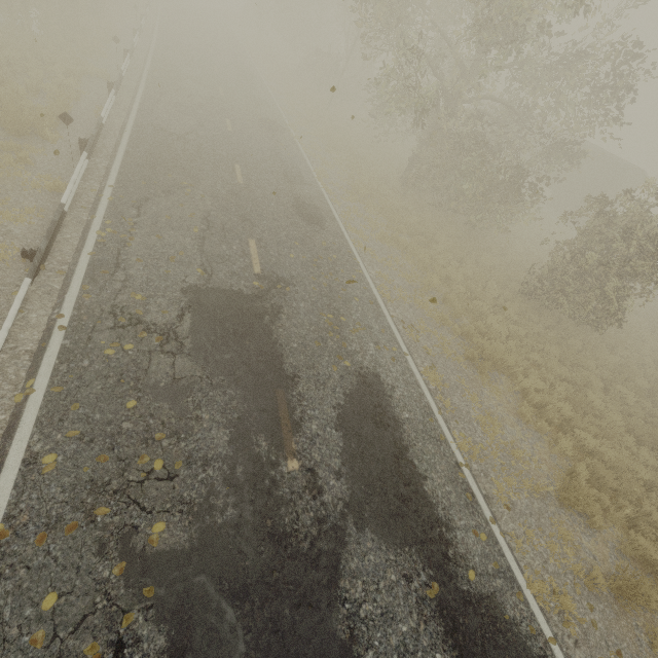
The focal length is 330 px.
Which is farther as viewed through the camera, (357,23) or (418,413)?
(357,23)

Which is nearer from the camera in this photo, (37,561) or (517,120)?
(37,561)

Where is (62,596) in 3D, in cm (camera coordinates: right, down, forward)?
(-288, 289, 355)

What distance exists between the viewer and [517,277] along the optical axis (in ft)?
48.0

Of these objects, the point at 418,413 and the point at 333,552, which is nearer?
the point at 333,552

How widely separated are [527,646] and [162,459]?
602cm

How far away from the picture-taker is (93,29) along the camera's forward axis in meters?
18.3

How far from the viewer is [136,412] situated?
5094 mm

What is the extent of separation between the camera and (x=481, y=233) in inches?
681

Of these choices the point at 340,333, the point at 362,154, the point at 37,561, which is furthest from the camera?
the point at 362,154

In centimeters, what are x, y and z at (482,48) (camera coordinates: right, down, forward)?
(676, -1233, 1448)

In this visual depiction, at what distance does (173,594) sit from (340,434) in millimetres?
3230

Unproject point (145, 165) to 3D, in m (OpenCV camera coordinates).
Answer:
(-5.72, -5.11, 10.25)

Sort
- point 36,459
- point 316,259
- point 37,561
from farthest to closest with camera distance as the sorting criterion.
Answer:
point 316,259, point 36,459, point 37,561

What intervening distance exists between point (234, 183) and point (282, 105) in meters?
14.6

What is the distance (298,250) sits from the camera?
988cm

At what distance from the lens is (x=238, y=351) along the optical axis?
6.52m

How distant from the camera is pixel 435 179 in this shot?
1667 cm

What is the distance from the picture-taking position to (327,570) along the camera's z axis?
4.52 m

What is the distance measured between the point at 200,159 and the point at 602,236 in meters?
14.2

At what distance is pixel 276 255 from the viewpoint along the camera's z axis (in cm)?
926

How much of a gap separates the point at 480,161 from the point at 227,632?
16.5 m

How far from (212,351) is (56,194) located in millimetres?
6187
